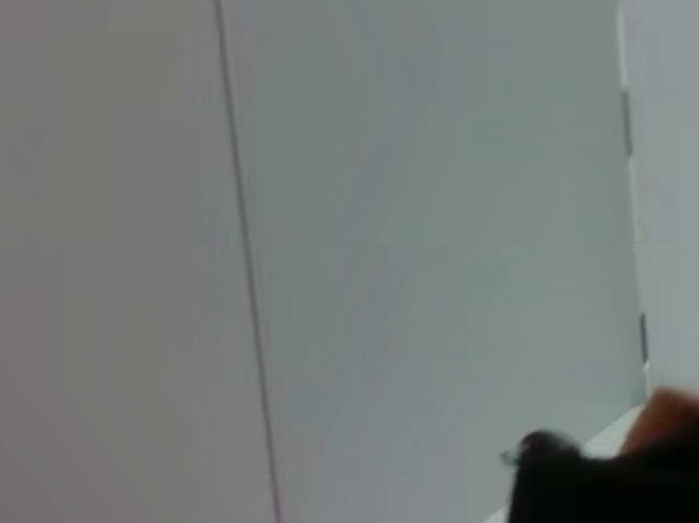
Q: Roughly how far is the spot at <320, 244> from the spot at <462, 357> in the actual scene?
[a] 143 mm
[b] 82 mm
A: a
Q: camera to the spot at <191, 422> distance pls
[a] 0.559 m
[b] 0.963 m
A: a
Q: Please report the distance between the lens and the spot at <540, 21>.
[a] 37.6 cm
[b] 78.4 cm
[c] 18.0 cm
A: b
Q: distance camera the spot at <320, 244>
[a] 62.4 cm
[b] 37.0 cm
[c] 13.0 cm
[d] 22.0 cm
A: a
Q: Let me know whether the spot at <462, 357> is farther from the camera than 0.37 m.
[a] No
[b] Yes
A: b
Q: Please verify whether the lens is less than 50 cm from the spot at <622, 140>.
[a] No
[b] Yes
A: a
